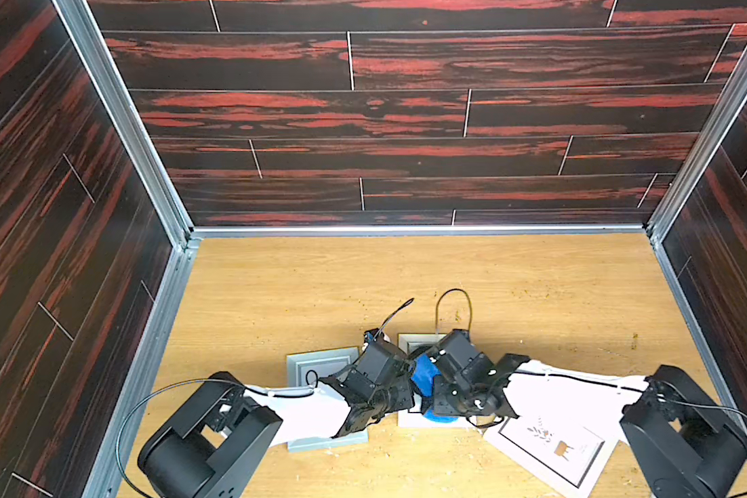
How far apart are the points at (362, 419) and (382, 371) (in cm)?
7.5
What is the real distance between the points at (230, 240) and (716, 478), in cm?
107.4
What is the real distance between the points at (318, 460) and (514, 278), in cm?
58.4
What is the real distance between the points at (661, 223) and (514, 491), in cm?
76.4
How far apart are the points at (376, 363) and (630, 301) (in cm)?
66.4
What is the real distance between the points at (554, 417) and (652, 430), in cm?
13.5
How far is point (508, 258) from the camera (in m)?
1.184
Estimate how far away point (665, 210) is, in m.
1.186
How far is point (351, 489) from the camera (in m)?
0.848
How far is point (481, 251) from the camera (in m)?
1.200
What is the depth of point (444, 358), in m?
0.739
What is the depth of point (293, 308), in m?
1.088
